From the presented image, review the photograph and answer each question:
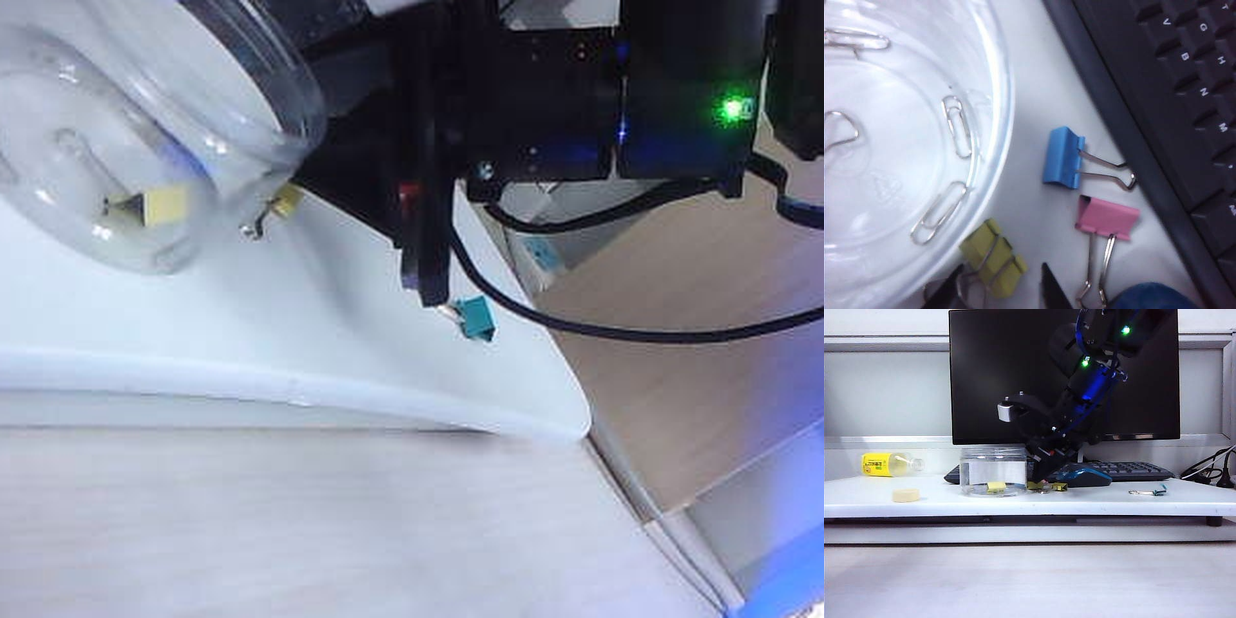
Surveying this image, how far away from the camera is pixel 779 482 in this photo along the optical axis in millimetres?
809

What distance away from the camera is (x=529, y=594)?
49.9 cm

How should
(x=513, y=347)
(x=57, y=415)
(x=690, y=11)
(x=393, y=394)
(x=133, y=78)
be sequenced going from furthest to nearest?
(x=513, y=347) → (x=393, y=394) → (x=690, y=11) → (x=57, y=415) → (x=133, y=78)

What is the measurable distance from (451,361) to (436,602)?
11.3 centimetres

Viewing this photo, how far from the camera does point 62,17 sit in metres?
0.251

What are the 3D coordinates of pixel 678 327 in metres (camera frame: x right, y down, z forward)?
(0.221, 0.015, 0.768)

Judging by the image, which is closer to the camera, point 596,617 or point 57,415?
point 57,415

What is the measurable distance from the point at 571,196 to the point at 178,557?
0.689 meters

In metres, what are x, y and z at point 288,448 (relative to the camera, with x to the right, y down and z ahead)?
(-0.053, 0.060, 0.398)

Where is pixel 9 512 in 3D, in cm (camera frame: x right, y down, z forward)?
(-11.5, 5.8, 26.5)

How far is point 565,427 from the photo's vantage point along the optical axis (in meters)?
0.525

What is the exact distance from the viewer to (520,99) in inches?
13.26

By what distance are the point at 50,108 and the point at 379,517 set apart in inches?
9.37

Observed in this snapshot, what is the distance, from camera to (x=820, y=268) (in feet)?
2.371

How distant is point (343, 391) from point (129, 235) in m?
0.109

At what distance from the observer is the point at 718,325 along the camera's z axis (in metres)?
0.754

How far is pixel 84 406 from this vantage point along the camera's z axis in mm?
288

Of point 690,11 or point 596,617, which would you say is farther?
point 596,617

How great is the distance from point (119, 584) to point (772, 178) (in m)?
0.271

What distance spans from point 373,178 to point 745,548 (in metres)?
0.623

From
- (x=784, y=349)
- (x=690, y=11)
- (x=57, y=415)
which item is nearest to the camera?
(x=57, y=415)

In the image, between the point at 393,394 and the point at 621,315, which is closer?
the point at 393,394

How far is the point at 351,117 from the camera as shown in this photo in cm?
35.4
